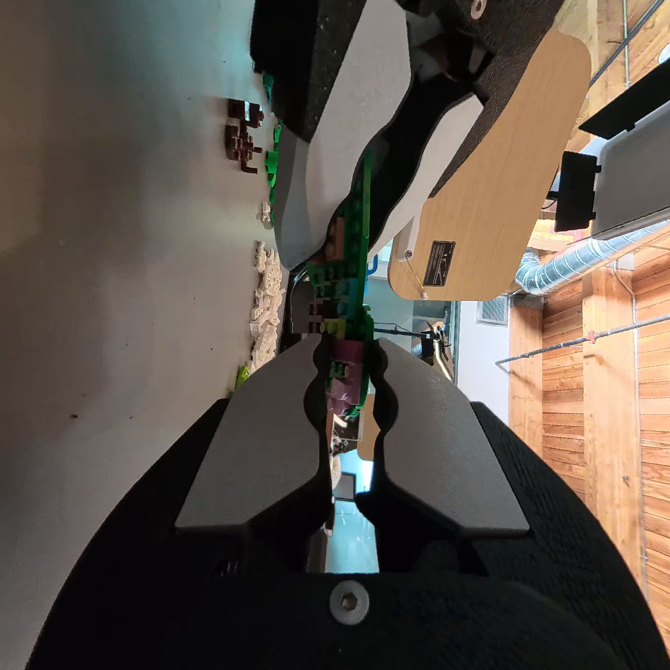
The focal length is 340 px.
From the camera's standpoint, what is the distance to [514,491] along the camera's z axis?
0.07m

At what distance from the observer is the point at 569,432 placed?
339.3cm

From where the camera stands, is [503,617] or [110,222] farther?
[110,222]

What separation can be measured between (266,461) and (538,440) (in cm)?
458.8

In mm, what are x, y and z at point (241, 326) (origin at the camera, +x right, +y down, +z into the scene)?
(-67, -5, 256)

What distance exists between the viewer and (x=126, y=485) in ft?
0.37

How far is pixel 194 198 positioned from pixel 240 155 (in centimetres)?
7.6

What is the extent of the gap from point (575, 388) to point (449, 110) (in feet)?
13.64

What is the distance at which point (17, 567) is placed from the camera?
7.3 centimetres

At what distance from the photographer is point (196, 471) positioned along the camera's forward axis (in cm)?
7.4

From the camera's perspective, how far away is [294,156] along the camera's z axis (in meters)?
0.12

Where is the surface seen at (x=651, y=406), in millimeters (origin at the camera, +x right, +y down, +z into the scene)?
(2538, 579, 2578)

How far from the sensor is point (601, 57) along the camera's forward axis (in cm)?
349.8

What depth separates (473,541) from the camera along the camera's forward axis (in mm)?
58

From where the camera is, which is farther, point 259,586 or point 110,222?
point 110,222

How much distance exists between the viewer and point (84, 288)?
8.9 centimetres

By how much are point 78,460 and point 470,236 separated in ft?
1.78

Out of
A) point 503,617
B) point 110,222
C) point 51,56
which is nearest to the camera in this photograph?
point 503,617

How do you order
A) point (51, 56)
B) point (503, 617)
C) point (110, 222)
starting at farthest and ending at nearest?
1. point (110, 222)
2. point (51, 56)
3. point (503, 617)

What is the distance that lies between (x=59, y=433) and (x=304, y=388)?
0.193ft

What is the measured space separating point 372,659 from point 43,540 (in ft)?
0.27

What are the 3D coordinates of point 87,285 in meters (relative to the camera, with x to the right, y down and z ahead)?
(-0.061, -0.012, 0.090)
